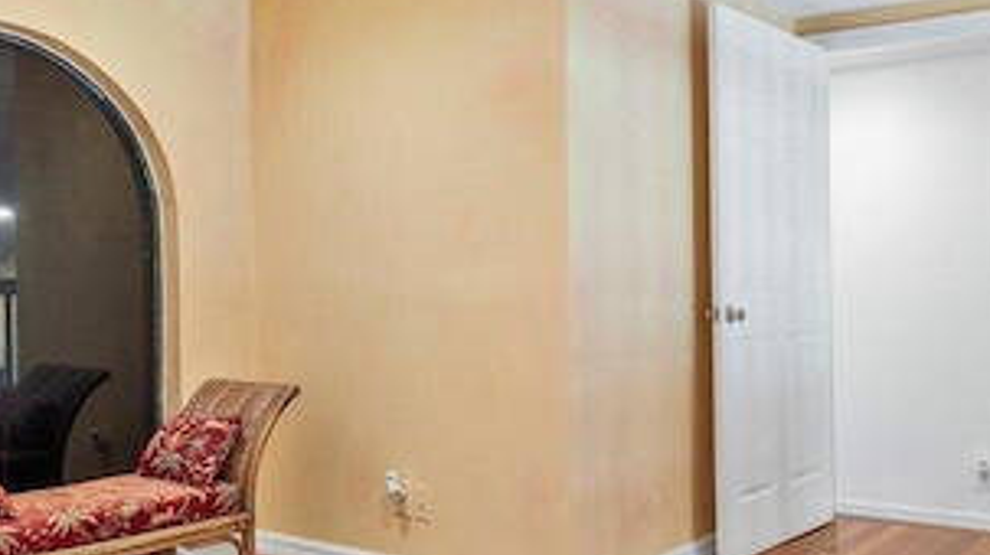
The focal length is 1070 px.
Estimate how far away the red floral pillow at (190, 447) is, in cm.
364.3
